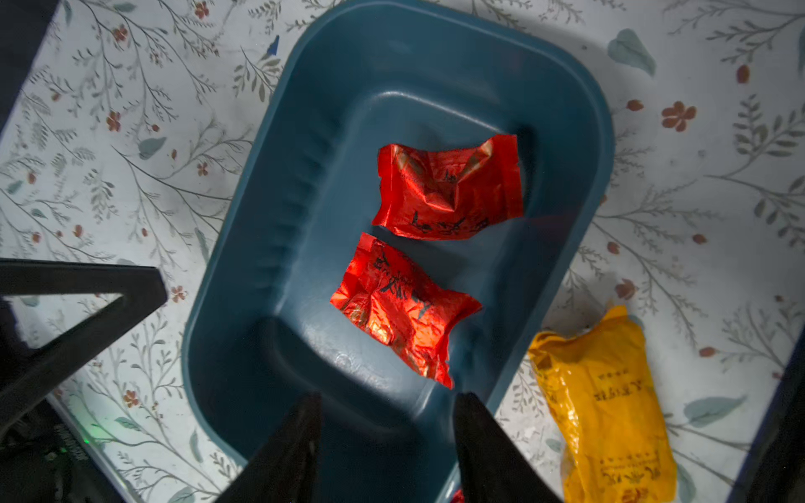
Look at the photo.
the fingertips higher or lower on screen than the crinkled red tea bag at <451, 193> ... lower
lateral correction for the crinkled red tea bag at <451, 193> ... right
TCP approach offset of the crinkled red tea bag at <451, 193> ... 9.6 cm
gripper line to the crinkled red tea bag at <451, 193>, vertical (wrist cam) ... 4.1 cm up
